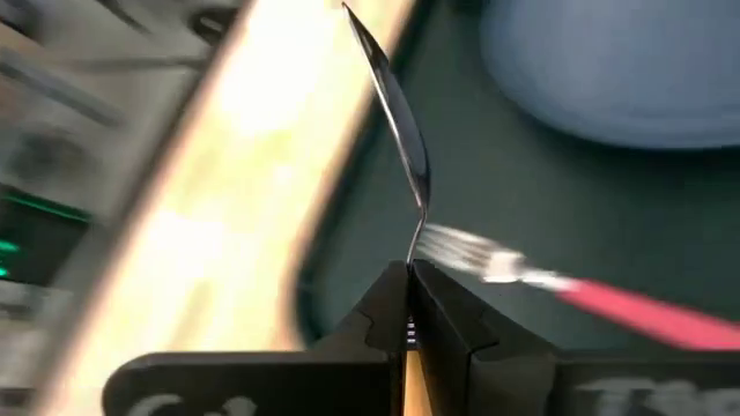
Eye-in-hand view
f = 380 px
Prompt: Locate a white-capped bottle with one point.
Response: This photo doesn't show any white-capped bottle.

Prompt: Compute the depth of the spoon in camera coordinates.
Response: It's roughly 11.3 cm from the lens.

